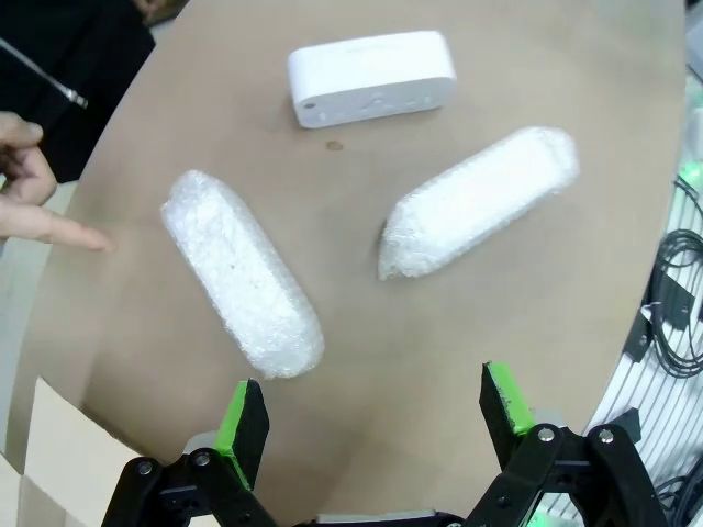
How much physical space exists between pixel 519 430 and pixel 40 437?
1.156 feet

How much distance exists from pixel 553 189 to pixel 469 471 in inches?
10.75

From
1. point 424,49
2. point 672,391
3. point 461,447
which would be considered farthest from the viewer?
point 672,391

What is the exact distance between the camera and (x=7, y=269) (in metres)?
1.234

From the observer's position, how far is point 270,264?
0.932 feet

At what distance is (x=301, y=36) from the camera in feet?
1.174

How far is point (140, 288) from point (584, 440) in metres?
0.377

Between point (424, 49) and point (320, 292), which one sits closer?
point (424, 49)

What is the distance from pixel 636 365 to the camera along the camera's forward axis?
0.486 metres

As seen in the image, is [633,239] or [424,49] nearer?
[424,49]

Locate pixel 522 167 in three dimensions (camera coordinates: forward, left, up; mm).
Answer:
(273, -130, 74)

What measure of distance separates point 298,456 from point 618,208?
1.349ft

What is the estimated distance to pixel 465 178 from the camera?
27.4 cm

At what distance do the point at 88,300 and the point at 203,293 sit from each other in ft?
0.452

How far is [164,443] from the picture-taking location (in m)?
0.347

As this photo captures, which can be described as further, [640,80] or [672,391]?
[672,391]

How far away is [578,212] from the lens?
1.148 feet

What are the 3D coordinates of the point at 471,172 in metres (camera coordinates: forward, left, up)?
(0.274, -0.089, 0.068)

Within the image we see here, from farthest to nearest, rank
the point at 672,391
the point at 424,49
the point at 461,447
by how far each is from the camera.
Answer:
the point at 672,391
the point at 461,447
the point at 424,49

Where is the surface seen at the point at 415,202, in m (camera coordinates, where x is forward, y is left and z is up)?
(0.275, -0.047, 0.045)

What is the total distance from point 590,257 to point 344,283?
0.247 m

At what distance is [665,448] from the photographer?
480mm

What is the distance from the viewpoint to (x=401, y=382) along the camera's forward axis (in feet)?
1.137
